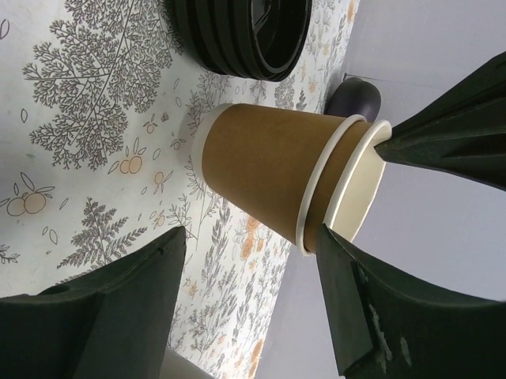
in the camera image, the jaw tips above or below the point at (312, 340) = above
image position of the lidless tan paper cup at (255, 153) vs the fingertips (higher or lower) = higher
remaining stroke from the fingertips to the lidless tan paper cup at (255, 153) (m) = 0.051
